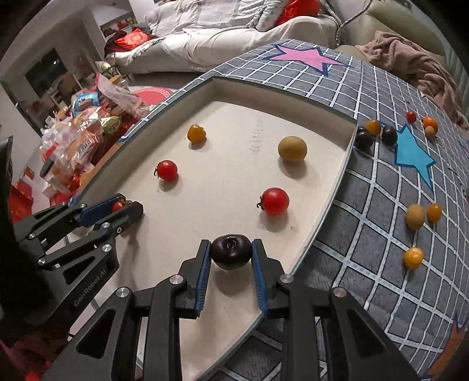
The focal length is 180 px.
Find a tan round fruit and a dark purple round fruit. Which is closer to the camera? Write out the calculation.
Tan round fruit: at (292, 147), depth ~ 14.8 cm
Dark purple round fruit: at (230, 250), depth ~ 10.7 cm
Depths: 10.7 < 14.8
Answer: dark purple round fruit
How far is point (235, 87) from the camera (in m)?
0.214
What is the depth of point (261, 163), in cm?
17.0
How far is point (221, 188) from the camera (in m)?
0.164
